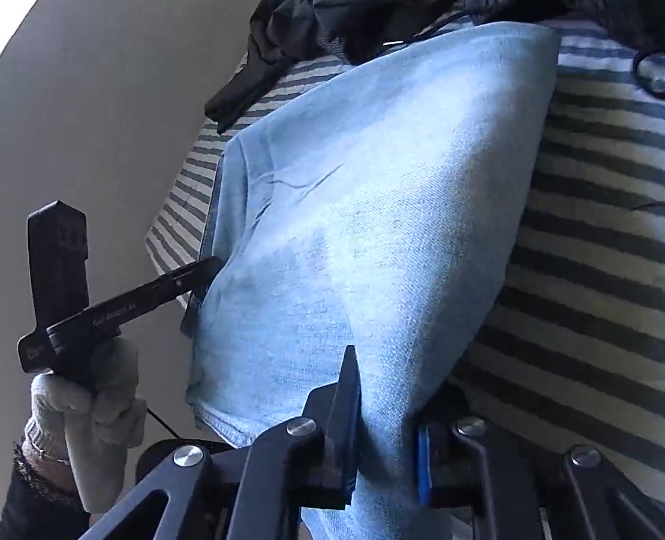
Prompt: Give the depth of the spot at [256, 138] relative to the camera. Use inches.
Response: 10.9

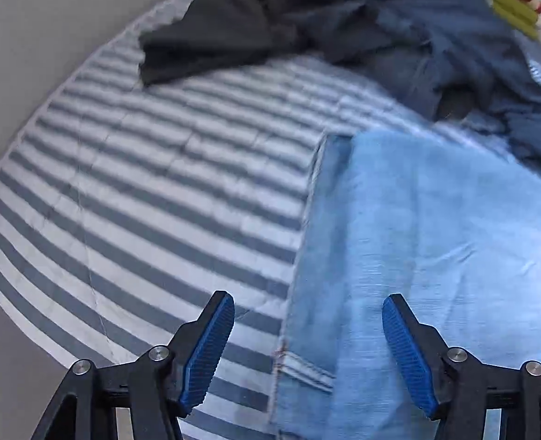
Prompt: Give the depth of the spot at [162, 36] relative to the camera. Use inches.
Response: 8.7

